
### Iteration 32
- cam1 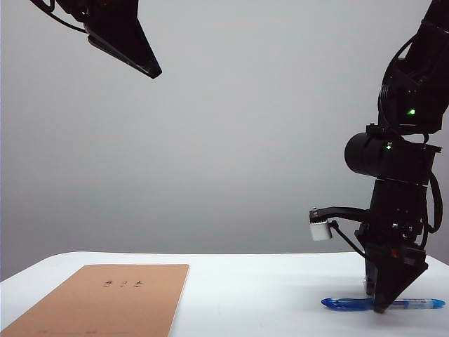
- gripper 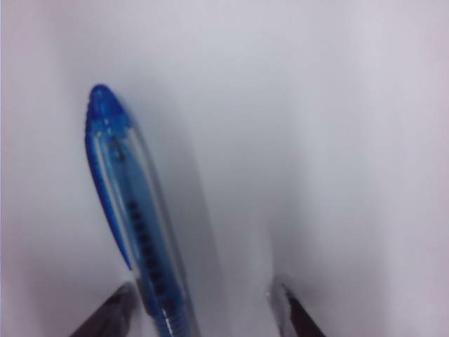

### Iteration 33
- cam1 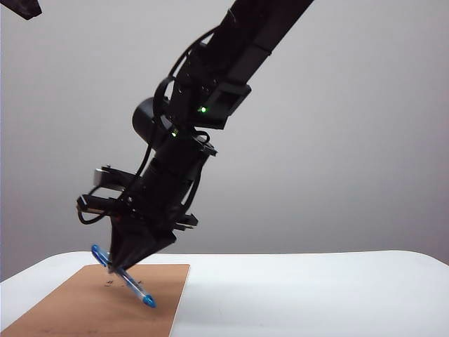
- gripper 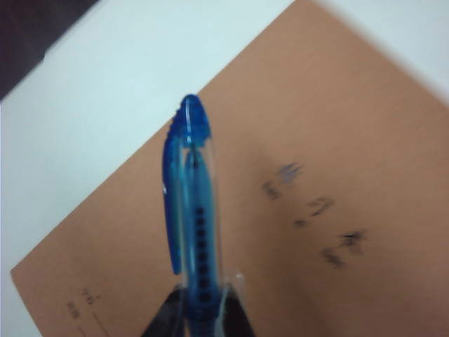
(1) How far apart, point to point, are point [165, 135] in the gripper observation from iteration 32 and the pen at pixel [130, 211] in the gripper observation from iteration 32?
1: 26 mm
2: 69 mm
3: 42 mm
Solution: 1
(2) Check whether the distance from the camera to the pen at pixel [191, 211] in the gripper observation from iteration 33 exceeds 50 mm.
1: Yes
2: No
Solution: 1
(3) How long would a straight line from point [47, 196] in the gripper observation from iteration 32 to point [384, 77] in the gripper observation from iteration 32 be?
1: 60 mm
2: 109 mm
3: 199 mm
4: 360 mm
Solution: 2
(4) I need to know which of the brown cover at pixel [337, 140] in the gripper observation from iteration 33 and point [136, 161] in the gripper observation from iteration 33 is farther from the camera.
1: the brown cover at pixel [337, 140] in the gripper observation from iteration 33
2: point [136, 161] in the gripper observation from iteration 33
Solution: 2
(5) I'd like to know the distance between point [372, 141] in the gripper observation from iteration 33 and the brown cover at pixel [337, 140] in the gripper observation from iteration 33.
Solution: 17 mm
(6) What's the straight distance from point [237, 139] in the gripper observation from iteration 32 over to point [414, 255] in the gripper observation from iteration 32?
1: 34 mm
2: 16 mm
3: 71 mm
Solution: 3
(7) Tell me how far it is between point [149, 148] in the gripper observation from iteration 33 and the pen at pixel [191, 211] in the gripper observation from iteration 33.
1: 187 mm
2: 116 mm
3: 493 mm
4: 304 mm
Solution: 2
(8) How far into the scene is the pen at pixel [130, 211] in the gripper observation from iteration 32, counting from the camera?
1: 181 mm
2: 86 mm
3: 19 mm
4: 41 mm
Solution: 2
